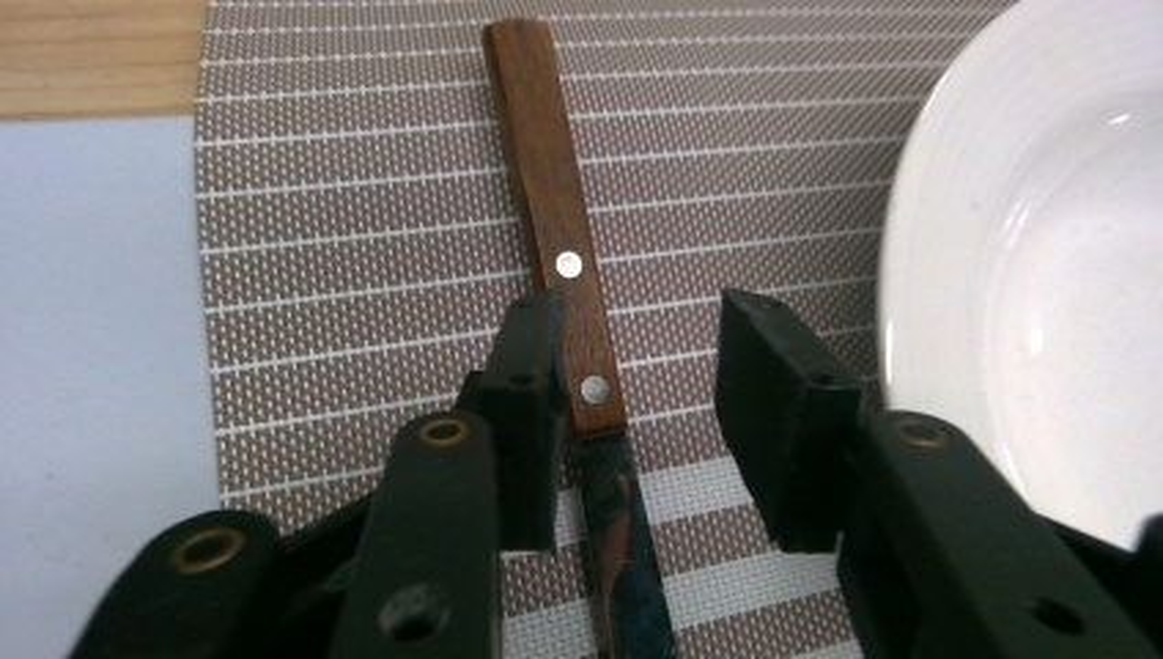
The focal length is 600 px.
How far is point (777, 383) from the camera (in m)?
0.08
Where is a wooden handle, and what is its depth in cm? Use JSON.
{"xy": [519, 39], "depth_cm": 14.4}
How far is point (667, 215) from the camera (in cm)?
15.4
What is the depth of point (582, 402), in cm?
12.0
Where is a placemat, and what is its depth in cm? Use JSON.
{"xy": [744, 102], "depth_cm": 16.6}
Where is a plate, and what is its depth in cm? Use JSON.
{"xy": [1018, 311], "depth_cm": 15.4}
